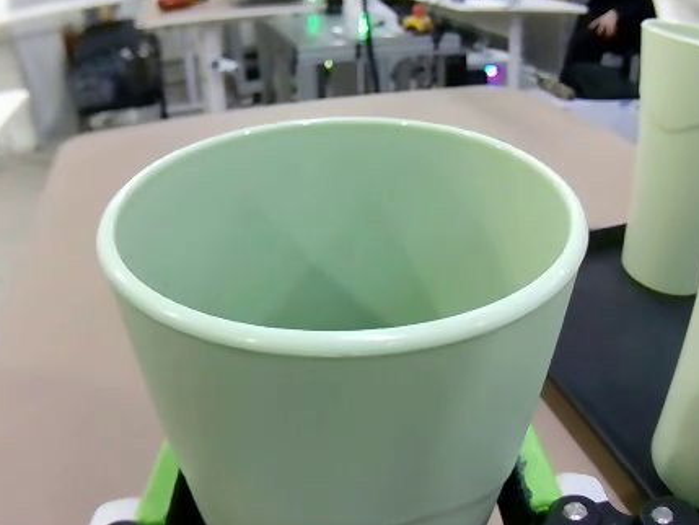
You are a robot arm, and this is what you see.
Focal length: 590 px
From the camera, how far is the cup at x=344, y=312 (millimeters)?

Approximately 134 millimeters

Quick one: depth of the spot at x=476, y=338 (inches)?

Approximately 2.7 inches

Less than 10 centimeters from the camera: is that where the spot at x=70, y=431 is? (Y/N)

N

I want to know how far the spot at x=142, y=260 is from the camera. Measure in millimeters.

Approximately 99 millimeters

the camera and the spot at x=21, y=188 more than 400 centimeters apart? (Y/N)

N

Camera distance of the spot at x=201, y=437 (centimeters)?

Approximately 8.0 centimeters

